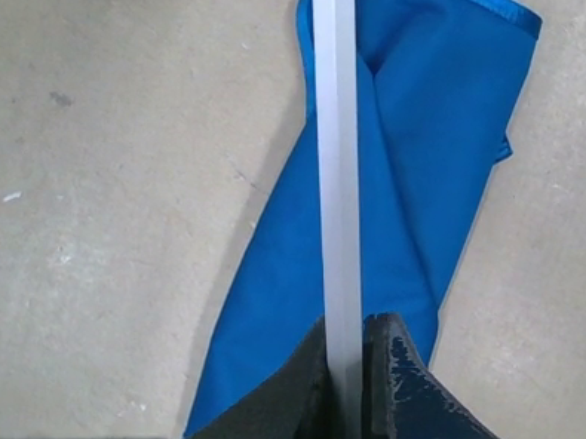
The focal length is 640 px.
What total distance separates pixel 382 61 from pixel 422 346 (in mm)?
139

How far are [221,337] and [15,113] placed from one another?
0.14 meters

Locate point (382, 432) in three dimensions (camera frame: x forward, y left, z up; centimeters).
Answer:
(8.3, -1.2, -2.8)

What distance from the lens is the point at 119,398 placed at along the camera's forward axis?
342 millimetres

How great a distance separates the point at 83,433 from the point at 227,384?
89mm

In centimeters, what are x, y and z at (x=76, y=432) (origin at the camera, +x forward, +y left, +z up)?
(34.6, 10.8, -10.9)

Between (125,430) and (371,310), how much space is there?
0.474ft

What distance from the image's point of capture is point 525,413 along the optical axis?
0.33 meters

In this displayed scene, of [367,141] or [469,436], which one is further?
[367,141]

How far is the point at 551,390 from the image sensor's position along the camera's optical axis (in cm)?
33.0

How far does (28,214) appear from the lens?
33.3 centimetres

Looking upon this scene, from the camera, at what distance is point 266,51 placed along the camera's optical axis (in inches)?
12.50

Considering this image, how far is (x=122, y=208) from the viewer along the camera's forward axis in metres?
0.33

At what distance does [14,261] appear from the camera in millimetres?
337

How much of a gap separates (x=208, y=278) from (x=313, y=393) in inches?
9.39

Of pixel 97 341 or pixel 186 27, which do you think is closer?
pixel 186 27

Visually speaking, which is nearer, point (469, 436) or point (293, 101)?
point (469, 436)

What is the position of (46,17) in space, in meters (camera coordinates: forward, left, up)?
(0.322, 0.114, 0.095)

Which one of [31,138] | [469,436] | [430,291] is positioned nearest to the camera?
[469,436]

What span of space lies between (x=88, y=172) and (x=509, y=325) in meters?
0.23

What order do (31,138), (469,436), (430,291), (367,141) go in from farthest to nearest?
(31,138), (430,291), (367,141), (469,436)

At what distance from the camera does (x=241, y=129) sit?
32.3 cm

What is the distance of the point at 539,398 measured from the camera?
1.087 feet
